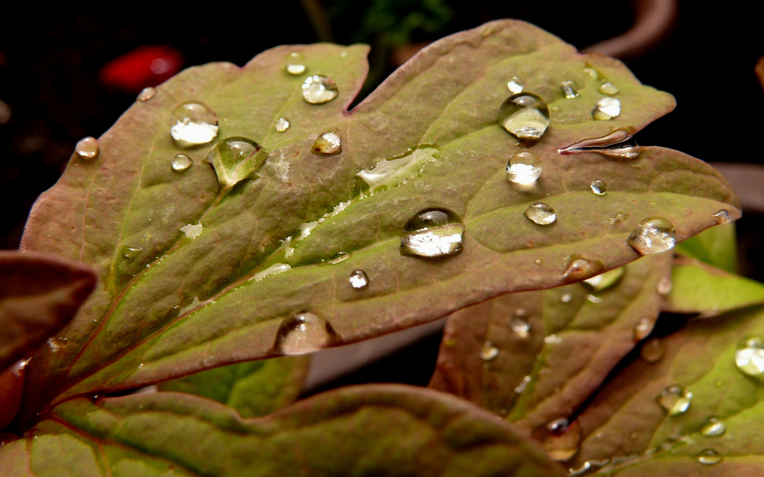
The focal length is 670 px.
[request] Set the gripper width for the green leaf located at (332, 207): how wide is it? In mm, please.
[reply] roughly 26 millimetres
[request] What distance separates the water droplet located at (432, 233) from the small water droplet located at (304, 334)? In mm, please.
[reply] roughly 13 millimetres
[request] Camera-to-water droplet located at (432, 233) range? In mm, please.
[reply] roughly 55 millimetres
